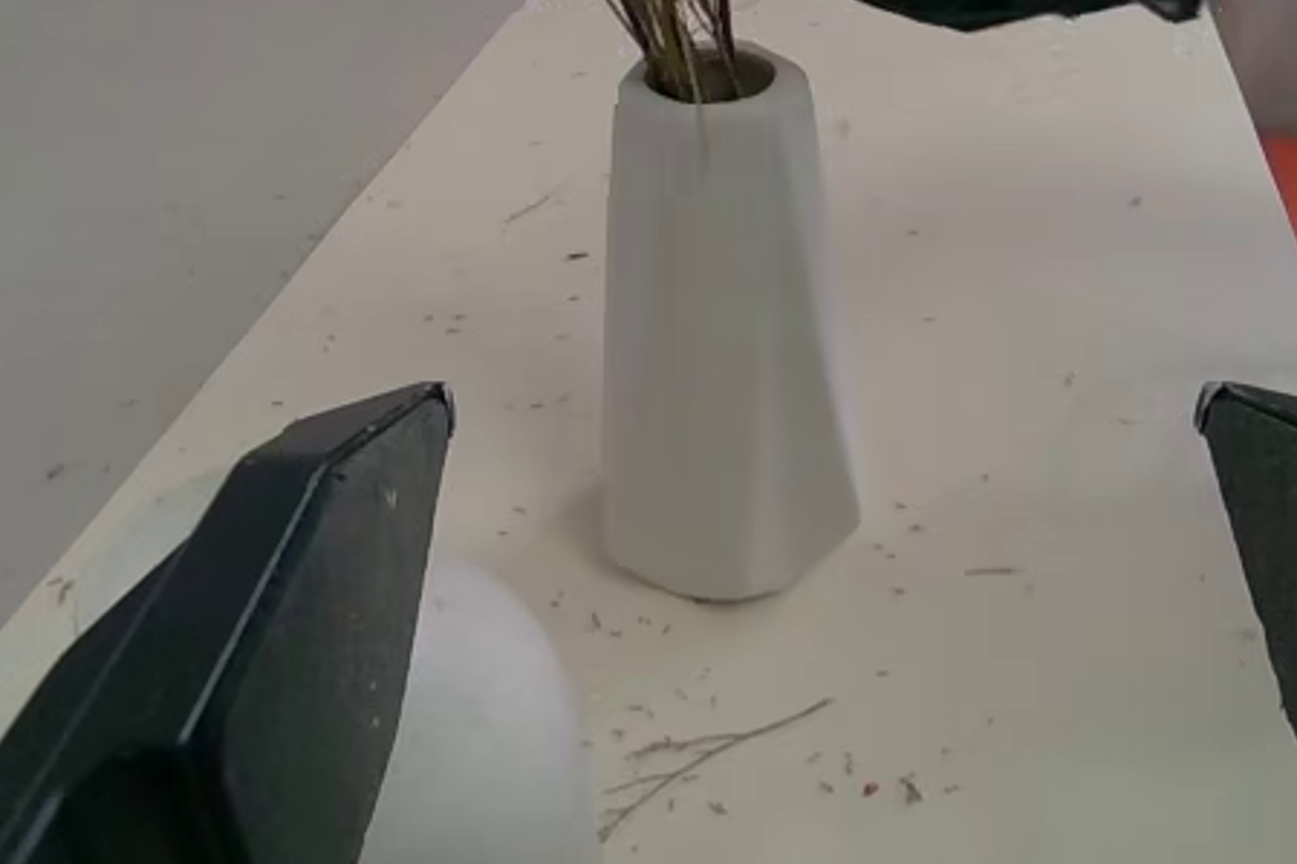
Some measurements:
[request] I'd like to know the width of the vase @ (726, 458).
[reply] Around 5.5 centimetres across.
